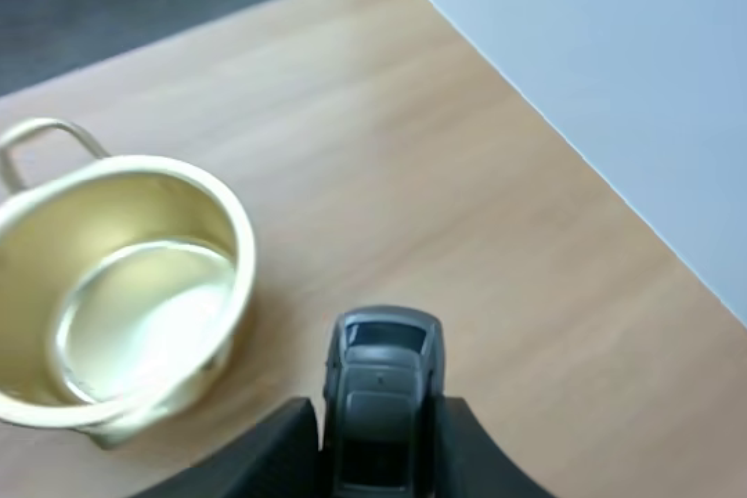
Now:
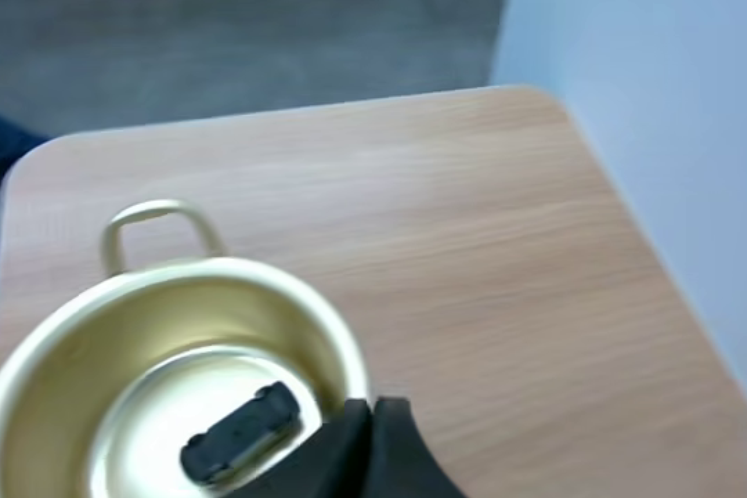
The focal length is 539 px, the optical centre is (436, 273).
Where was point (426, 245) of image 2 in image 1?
[305, 124]
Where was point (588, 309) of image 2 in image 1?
[459, 138]
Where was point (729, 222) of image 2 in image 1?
[544, 18]
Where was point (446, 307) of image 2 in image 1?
[332, 168]
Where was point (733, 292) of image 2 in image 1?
[566, 81]
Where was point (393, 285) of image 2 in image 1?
[282, 163]
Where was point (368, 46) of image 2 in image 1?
out of view
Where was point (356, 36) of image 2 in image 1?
out of view
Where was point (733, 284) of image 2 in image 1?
[564, 73]
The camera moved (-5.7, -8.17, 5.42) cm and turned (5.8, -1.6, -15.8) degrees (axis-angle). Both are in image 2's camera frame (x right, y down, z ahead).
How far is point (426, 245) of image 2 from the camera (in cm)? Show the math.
Same point in image 1: (305, 124)
Lens distortion: small
Without the rotation = (305, 124) rotated by (-5.8, 1.6, 15.8) degrees = (360, 154)
Parallax in y = 154 - 245 = -91 px
Pixels from centre = 154 - 273 = -119 px
Depth = (focal length × move down - pixels from centre × move ahead) / parallax = (539 × (-8.17) - (-119) × 5.42) / (-91) = (-4403.63 - (-644.98)) / (-91) = -3758.65 / (-91) = 41.3 cm
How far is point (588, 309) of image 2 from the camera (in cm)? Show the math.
Same point in image 1: (459, 138)
Lens distortion: small
Without the rotation = (459, 138) rotated by (-5.8, 1.6, 15.8) degrees = (501, 207)
Parallax in y = 207 - 309 = -102 px
Pixels from centre = 207 - 273 = -66 px
Depth = (focal length × move down - pixels from centre × move ahead) / parallax = (539 × (-8.17) - (-66) × 5.42) / (-102) = (-4403.63 - (-357.72)) / (-102) = -4045.91 / (-102) = 39.7 cm
